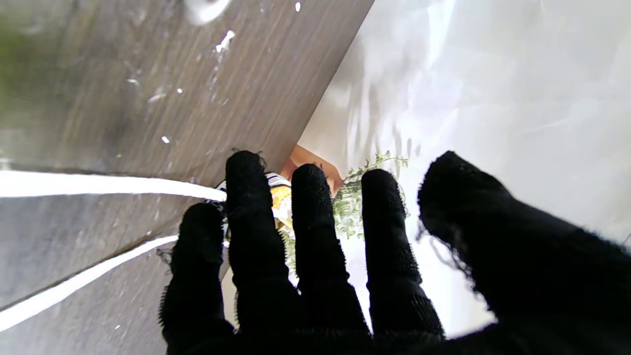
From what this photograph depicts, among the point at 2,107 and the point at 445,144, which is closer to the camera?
the point at 2,107

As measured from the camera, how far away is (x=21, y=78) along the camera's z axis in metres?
0.069

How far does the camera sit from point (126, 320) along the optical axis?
0.220 metres

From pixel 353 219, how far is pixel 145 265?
1.185 feet

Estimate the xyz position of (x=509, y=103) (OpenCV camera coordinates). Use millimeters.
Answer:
(339, -136, 460)

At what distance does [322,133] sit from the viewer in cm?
48.5

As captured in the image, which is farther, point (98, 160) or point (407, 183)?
point (407, 183)

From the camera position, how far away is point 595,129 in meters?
0.453

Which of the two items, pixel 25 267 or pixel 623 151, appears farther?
pixel 623 151

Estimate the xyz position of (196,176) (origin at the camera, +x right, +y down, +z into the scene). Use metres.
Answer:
(-0.087, -0.004, 0.202)

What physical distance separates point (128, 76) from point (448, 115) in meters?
0.484

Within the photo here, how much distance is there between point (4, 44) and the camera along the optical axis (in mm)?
62

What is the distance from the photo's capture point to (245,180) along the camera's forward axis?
92 mm

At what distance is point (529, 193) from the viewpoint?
47.3 cm

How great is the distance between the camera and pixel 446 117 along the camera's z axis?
0.469 metres

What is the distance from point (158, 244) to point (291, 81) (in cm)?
20.2

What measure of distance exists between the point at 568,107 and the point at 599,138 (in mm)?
78

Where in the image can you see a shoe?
(281, 196)
